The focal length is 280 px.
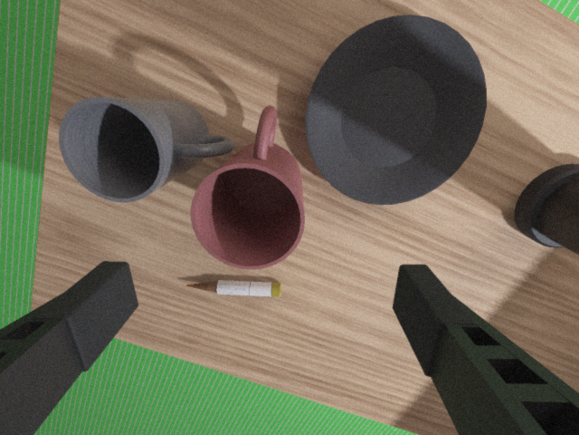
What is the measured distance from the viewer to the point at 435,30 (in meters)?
0.233

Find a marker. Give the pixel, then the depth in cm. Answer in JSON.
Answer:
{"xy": [241, 287], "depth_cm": 34.0}

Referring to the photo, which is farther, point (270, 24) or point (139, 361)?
point (139, 361)

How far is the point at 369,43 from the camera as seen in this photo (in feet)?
0.788

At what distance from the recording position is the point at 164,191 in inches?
12.26

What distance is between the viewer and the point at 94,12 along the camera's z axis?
0.249 metres

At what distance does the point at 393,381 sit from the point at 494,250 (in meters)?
0.240

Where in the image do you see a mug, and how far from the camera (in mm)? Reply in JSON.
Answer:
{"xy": [251, 203], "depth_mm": 310}

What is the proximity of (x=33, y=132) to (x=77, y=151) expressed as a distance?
38.76 inches

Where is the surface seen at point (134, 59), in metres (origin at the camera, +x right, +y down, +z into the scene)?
(-0.146, -0.149, 0.263)

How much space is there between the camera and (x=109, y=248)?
34.0cm

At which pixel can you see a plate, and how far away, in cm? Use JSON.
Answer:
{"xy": [395, 110], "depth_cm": 27.1}

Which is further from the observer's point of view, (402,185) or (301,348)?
(301,348)

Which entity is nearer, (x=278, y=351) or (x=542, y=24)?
(x=542, y=24)

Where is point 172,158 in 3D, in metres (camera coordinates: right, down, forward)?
(-0.085, -0.043, 0.201)

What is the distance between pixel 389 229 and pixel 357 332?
156 mm

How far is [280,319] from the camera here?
0.376m

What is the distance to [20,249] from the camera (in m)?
1.050

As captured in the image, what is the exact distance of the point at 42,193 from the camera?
315mm

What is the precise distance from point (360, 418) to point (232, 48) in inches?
64.90
